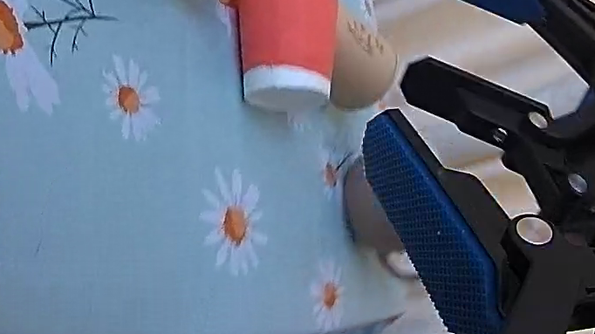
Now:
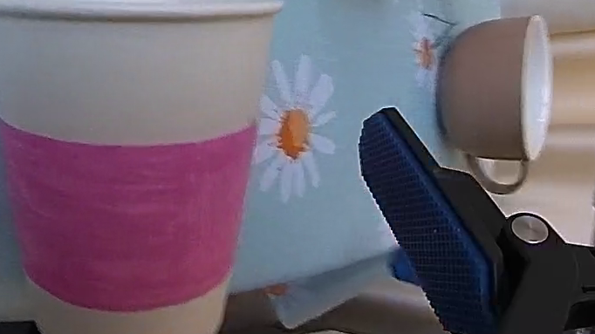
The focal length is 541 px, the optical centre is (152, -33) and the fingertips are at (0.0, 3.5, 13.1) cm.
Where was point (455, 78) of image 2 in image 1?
[358, 191]
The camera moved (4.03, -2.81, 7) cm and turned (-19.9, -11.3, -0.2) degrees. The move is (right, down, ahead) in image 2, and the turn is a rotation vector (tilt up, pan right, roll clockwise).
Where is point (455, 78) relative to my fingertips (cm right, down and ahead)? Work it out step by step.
Same point in image 1: (358, 191)
Lens distortion: too large to triangulate
Depth: about 30.2 cm
Right of the camera: about 19.5 cm
Down from the camera: about 7.1 cm
From the fingertips = (right, down, depth) - fingertips = (19.5, 7.1, 30.2) - (0.0, 3.5, 13.1) = (19.5, 3.6, 17.1) cm
If I closed now, would that point be between the fingertips? no
